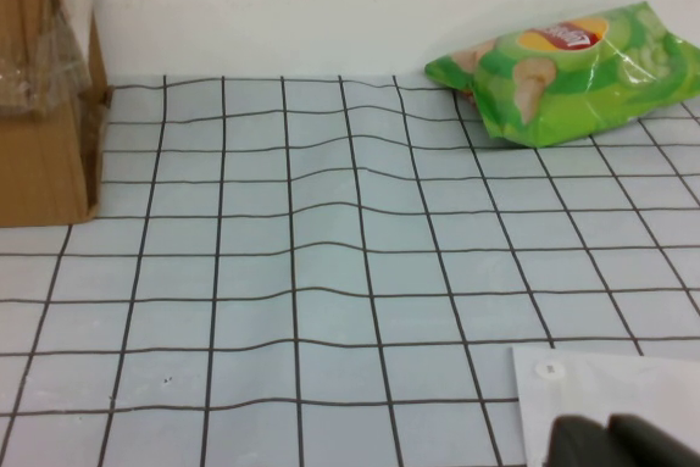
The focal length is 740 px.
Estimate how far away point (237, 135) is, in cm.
60.1
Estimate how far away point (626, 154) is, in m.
0.60
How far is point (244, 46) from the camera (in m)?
0.64
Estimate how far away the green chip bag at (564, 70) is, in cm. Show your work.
Actual size ≈ 8.9 cm
Edge pixels: (553, 25), (581, 135)
Size in the image = √((581 − 553)² + (135 − 25)²) = 114 px
Depth = focal length × actual size ÷ size in the image = 740 × 8.9 ÷ 114 = 57.8 cm
